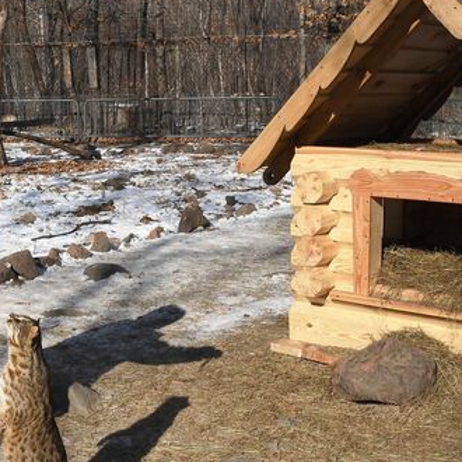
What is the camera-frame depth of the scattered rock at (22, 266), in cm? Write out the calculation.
Opposite edges: (12, 253), (37, 277)
Physical size across the view ≈ 31.5 cm
Size in pixels = √((37 - 12)² + (277 - 253)²) = 35 px
Focal length ≈ 930 px
Depth = focal length × physical size / size in pixels = 930 × 31.5 / 35 = 837.0 cm
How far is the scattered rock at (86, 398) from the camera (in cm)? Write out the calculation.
Opposite edges: (67, 398), (100, 398)
Physical size across the view ≈ 19.3 cm
Size in pixels = 100 - 67 = 33 px
Depth = focal length × physical size / size in pixels = 930 × 19.3 / 33 = 543.9 cm
